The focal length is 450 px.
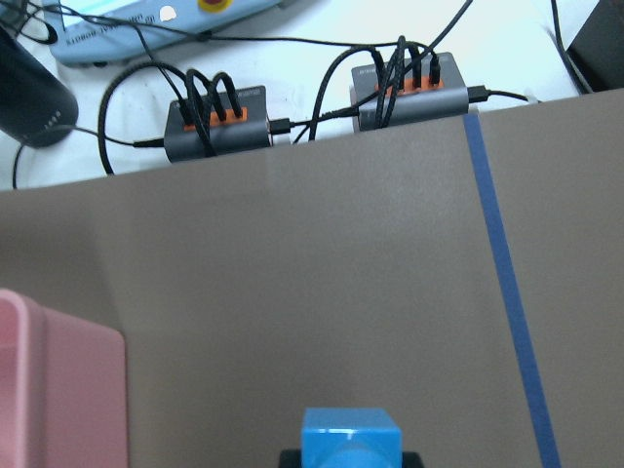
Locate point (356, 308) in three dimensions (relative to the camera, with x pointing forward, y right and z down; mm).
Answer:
(277, 27, 47)

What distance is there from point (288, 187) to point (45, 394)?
0.585ft

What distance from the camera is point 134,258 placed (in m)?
0.300

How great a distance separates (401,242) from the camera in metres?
0.286

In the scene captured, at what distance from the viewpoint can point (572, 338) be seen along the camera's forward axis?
261 millimetres

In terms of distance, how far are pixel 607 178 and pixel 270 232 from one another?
21.7cm

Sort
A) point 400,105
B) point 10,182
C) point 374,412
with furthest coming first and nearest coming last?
point 10,182 > point 400,105 > point 374,412

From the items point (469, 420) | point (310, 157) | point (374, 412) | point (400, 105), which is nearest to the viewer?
point (374, 412)

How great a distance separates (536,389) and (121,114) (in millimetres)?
433

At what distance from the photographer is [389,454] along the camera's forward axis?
142 mm

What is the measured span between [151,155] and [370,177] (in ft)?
0.794

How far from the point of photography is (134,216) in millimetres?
308

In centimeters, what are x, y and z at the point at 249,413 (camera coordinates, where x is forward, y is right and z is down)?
(26.7, -3.8, 10.7)

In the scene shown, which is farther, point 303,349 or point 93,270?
point 93,270

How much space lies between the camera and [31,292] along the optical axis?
30.0 cm

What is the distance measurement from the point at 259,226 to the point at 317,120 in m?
0.115

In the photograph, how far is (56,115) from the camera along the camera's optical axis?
0.432m

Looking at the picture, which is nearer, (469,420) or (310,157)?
(469,420)

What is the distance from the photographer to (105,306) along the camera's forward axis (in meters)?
0.293

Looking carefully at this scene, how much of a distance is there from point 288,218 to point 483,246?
0.409ft

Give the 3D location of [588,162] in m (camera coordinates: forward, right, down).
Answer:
(0.288, 0.176, -0.045)

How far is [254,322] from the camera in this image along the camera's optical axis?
0.281 meters

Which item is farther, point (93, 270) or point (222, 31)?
point (222, 31)
